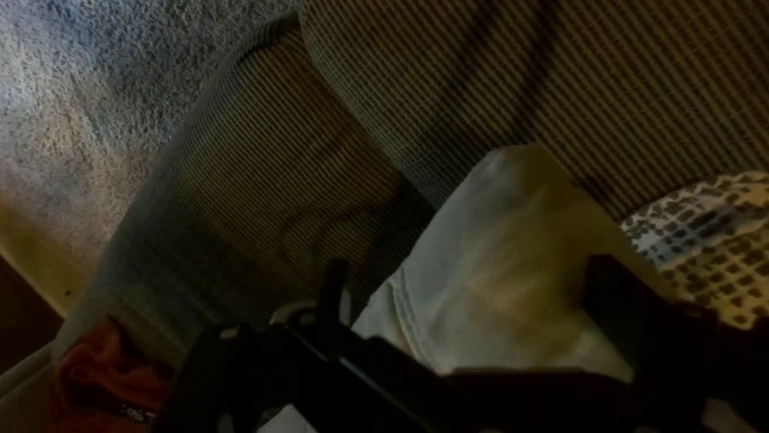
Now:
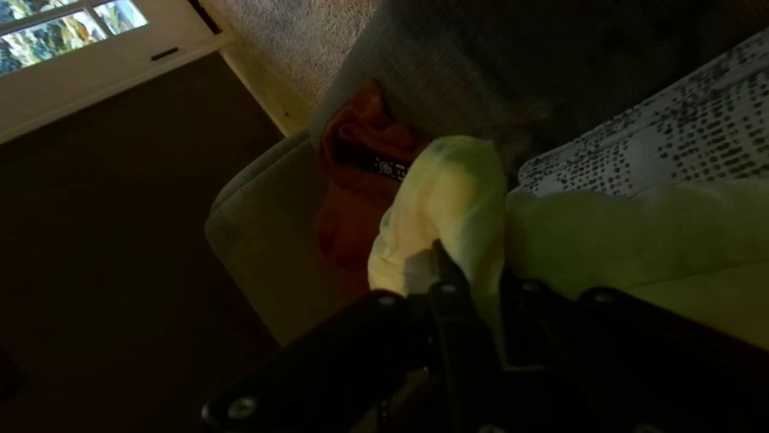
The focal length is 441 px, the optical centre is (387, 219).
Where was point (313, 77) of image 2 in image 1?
[97, 255]
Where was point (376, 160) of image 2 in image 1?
[122, 407]
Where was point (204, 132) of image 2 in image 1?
out of view
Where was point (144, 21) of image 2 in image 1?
out of view
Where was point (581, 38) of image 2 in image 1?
[310, 301]
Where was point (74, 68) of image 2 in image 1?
out of view
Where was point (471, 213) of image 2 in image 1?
moved
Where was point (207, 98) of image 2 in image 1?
out of view
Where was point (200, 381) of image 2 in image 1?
out of view
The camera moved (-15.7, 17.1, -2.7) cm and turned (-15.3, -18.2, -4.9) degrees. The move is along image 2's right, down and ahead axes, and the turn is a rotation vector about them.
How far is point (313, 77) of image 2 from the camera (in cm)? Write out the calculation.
Match in image 1: (97, 255)
Lens distortion: small
With the camera's turn undone = (97, 255) rotated by (15.3, 18.2, 4.9) degrees = (268, 122)
Shift in x = 268 - 313 = -45 px
Pixels from centre = 268 - 387 = -119 px
Depth = (focal length * move right - pixels from centre * move ahead) / shift = (441 * (-15.7) - (-119) * (-2.7)) / (-45) = (-6923.7 - 321.3) / (-45) = -7245 / (-45) = 161.0 cm
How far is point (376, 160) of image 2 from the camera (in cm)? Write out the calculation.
Match in image 1: (122, 407)
Lens distortion: small
With the camera's turn undone = (122, 407) rotated by (15.3, 18.2, 4.9) degrees = (290, 251)
Shift in y = 251 - 160 = 91 px
Pixels from centre = 251 - 219 = 32 px
Depth = (focal length * move down - pixels from centre * move ahead) / shift = (441 * 17.1 - 32 * (-2.7)) / 91 = (7541.1 - (-86.4)) / 91 = 7627.5 / 91 = 83.8 cm
